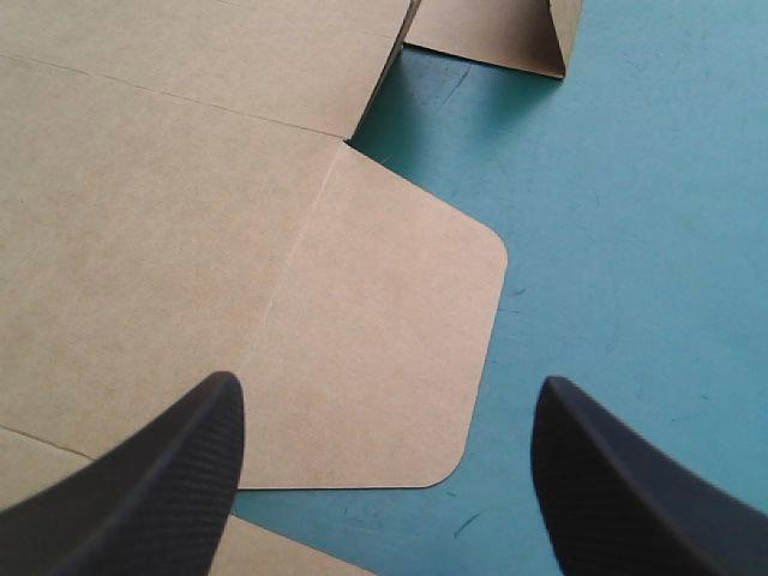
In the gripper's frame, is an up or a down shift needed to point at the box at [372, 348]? It's down in the gripper's frame.
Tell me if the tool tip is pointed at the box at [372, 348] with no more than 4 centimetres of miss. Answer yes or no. No
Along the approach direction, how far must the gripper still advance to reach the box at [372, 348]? That'd be 5.0 inches.
